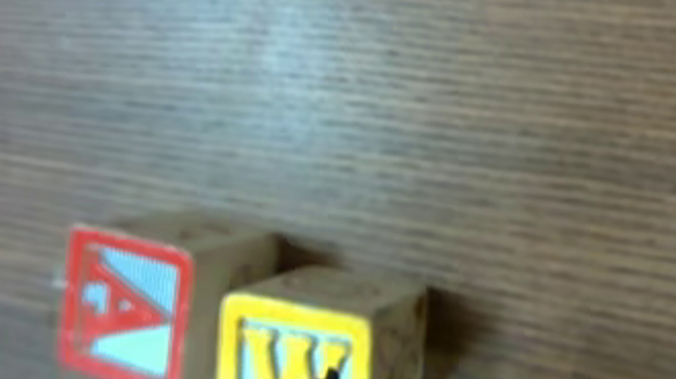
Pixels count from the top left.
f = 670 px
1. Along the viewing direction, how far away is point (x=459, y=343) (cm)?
13.8 cm
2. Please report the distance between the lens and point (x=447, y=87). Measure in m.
0.136 m
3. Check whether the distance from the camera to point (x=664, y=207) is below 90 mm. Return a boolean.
False
